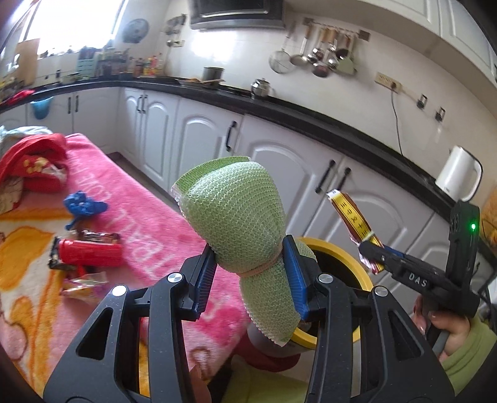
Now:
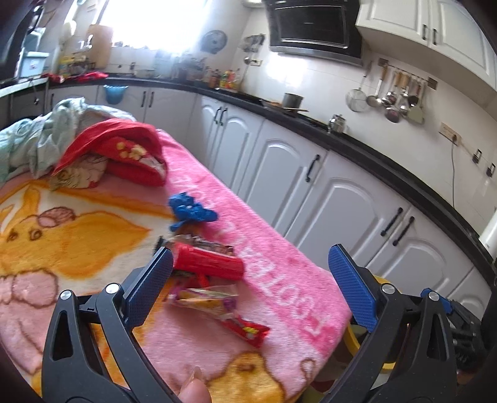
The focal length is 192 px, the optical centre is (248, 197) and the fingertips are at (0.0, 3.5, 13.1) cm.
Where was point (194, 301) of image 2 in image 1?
[72, 290]
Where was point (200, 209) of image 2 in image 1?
[90, 203]
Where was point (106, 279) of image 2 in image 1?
[26, 285]
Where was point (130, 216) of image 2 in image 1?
[40, 224]
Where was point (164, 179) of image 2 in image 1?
[65, 182]
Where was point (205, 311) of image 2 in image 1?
[82, 299]
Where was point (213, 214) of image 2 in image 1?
[103, 205]
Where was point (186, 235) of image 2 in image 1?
[73, 231]
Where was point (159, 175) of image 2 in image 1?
[58, 180]
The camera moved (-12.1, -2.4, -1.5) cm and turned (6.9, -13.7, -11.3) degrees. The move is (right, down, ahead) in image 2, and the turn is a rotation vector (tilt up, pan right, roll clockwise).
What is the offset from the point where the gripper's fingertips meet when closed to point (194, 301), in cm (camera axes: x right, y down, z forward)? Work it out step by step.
Match in image 1: (72, 290)
Lens distortion: too large to triangulate
Depth by eye ≈ 16.8 cm
Right of the camera ≈ -5.4 cm
Down from the camera ≈ 10.5 cm
Offset = (right, down, depth) − fingertips = (-5.4, 10.5, 16.8) − (0.0, 3.5, 13.1) = (-5.4, 7.0, 3.7) cm
Between the fingers? no
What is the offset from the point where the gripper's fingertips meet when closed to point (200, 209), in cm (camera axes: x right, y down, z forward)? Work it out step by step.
Match in image 1: (90, 203)
Lens distortion: too large to triangulate
Depth by eye ≈ 30.7 cm
Right of the camera ≈ -7.9 cm
Down from the camera ≈ 1.9 cm
Offset = (right, down, depth) − fingertips = (-7.9, 1.9, 30.7) − (0.0, 3.5, 13.1) = (-7.9, -1.6, 17.6) cm
Between the fingers? no
